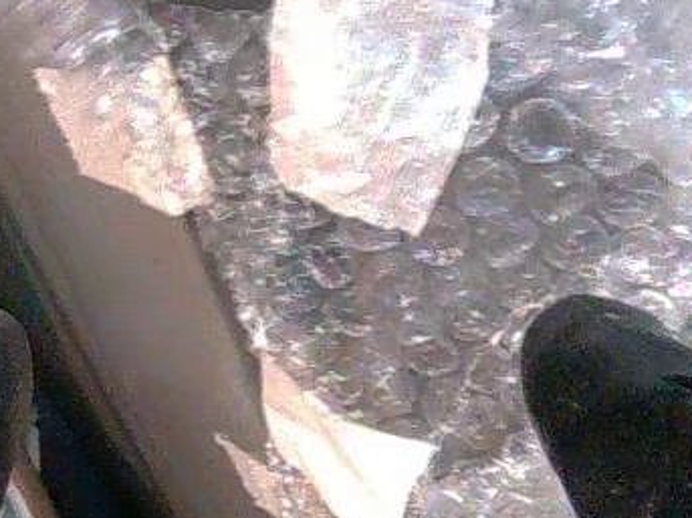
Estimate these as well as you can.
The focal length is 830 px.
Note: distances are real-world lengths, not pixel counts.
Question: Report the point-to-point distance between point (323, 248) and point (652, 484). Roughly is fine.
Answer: 8 centimeters

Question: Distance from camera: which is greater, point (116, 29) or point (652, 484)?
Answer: point (116, 29)

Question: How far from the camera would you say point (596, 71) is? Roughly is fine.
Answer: 11 centimeters

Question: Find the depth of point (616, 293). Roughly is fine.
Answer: 12 centimeters

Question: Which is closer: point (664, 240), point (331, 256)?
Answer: point (664, 240)

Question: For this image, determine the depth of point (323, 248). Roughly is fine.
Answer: 15 centimeters

